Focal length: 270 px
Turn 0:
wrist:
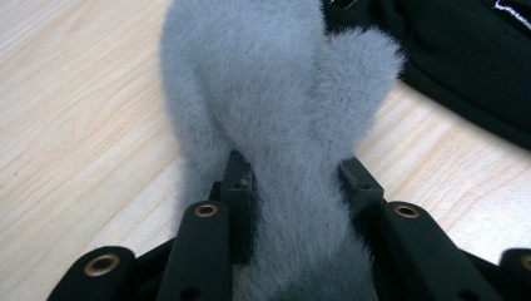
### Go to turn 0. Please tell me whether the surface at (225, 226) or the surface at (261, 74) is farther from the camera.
The surface at (261, 74).

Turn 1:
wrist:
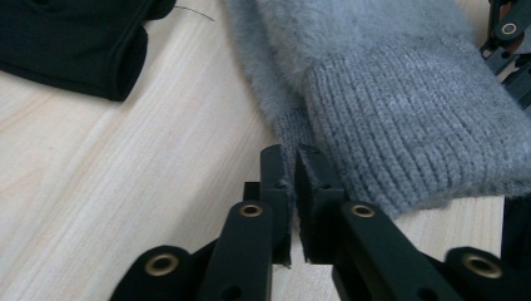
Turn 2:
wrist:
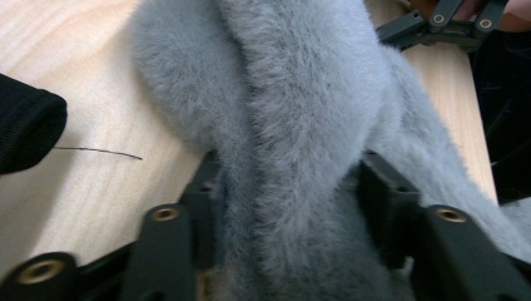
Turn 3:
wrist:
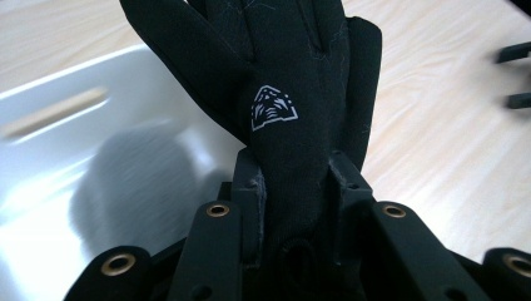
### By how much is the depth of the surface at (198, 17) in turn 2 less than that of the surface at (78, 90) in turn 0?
51 millimeters.

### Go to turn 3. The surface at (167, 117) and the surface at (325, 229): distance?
230 millimeters.

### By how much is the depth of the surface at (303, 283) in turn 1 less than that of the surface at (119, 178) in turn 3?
115 millimeters.

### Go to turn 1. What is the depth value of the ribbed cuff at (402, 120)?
89 millimeters.

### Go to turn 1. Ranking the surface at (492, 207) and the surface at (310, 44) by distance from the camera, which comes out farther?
The surface at (492, 207).

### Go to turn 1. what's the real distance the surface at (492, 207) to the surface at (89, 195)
226 millimeters.

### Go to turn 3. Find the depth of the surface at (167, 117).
273 millimeters.

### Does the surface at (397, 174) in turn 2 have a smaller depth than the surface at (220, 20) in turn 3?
Yes.

